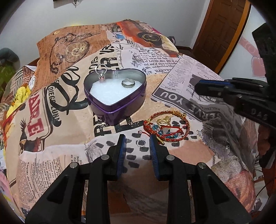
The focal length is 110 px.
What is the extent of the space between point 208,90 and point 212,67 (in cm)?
198.1

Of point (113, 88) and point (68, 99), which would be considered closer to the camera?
point (113, 88)

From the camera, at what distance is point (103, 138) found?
0.123 m

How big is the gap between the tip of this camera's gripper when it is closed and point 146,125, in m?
0.021

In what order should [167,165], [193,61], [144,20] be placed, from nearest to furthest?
[167,165] < [193,61] < [144,20]

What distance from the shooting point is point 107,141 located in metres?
0.121

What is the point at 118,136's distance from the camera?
12.7 cm

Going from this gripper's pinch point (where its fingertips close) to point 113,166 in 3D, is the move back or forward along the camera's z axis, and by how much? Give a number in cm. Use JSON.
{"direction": "back", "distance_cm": 5.9}

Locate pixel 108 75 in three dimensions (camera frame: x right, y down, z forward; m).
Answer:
(-0.053, -0.062, 0.176)

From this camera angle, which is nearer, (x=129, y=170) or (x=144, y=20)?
(x=129, y=170)

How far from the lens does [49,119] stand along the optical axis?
5.80 inches

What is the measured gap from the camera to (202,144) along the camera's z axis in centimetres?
12.3

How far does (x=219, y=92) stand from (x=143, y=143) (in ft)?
0.379

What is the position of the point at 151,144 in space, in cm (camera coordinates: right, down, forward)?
(1.3, 3.3, 10.1)

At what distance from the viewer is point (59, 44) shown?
322 millimetres

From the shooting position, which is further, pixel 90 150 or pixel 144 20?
pixel 144 20

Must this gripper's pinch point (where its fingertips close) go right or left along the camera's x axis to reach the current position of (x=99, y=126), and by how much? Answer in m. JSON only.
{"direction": "left", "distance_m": 0.052}

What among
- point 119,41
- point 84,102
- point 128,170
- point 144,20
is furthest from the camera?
point 144,20

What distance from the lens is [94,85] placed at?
16.0cm

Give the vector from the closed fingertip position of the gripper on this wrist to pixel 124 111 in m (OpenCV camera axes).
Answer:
(-0.018, -0.034, 0.005)

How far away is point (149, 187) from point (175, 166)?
0.143 ft

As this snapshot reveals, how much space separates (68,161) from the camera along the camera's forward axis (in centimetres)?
9.9

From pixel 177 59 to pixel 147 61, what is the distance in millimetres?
106

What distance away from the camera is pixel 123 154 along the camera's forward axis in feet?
0.321

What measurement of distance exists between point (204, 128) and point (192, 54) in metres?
2.231

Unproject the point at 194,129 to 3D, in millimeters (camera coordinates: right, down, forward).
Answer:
(84, 29, 143)

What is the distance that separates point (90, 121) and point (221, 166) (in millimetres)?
194
